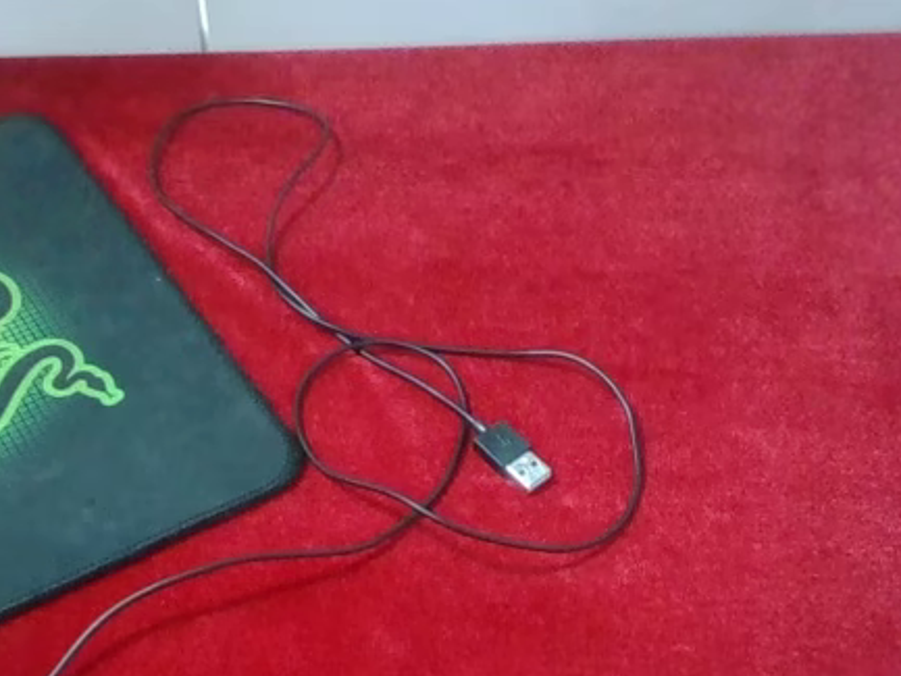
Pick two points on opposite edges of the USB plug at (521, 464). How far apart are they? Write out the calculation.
True size ≈ 3.2 cm
Opposite edges: (485, 428), (542, 486)
Size in the image = √((542 - 485)² + (486 - 428)²) = 81 px
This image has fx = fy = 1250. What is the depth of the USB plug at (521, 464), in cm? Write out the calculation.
Depth = focal length × true size / size in the image = 1250 × 3.2 / 81 = 49.4 cm
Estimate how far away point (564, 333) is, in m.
0.51
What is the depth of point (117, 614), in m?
0.43
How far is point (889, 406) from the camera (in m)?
0.47
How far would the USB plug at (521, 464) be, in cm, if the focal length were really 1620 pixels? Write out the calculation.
Depth = focal length × true size / size in the image = 1620 × 3.2 / 81 = 64.0 cm
